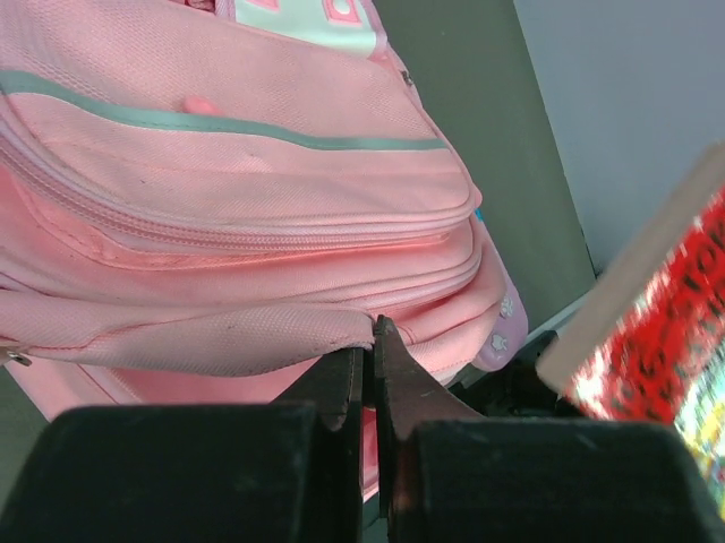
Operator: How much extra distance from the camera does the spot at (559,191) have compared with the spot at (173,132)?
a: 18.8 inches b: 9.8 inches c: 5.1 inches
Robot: a
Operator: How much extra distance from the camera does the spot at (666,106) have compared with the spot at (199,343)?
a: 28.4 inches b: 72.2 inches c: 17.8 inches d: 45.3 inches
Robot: c
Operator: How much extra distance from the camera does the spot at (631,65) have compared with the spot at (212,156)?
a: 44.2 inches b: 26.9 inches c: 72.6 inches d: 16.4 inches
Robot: d
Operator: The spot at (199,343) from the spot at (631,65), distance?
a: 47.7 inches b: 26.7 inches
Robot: b
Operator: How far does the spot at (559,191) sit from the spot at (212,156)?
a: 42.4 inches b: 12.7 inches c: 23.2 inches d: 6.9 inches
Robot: c
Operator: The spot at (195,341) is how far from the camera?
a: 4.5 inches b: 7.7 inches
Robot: a
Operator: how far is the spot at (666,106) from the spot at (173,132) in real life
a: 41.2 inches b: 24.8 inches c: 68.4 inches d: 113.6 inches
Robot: b
